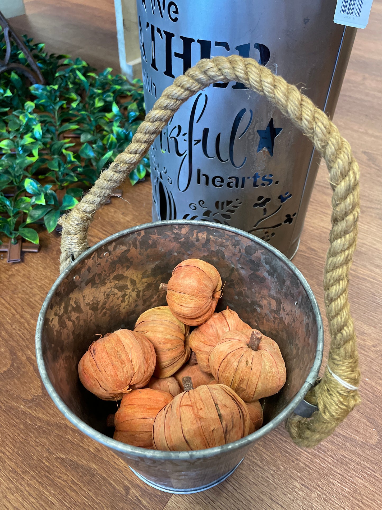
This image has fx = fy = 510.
The z-distance from the camera to the star cutout is 530 mm.
The z-distance from the camera to point (x=134, y=414) is 416 mm.
Between the bucket rim and point (x=169, y=243), the one closer to the camera is the bucket rim.
The estimated depth of point (x=35, y=263) from the camera is 701 mm.
Of the orange pumpkin at (x=201, y=419) and point (x=148, y=358), nearest the camera position is the orange pumpkin at (x=201, y=419).
The estimated distance from the bucket rim at (x=196, y=452) to point (x=148, y=358) is 124 mm.
